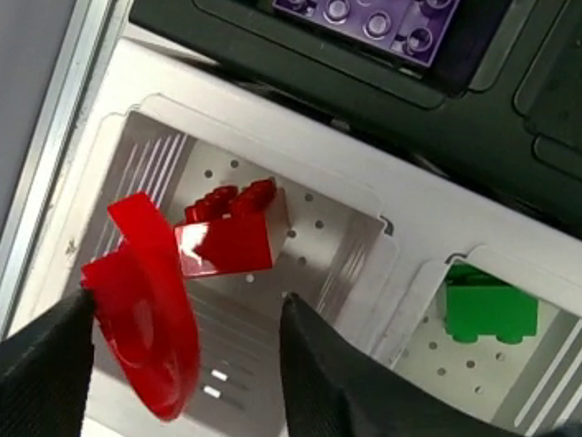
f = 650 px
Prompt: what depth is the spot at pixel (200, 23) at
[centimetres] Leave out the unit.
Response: 16.4

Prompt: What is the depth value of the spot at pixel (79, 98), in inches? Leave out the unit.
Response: 12.7

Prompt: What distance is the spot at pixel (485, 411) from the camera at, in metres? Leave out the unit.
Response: 0.287

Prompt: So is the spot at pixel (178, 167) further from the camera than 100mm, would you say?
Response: Yes

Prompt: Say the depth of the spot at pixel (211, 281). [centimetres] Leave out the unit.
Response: 28.6

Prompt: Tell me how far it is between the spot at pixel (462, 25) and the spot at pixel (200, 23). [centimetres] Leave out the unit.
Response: 9.6

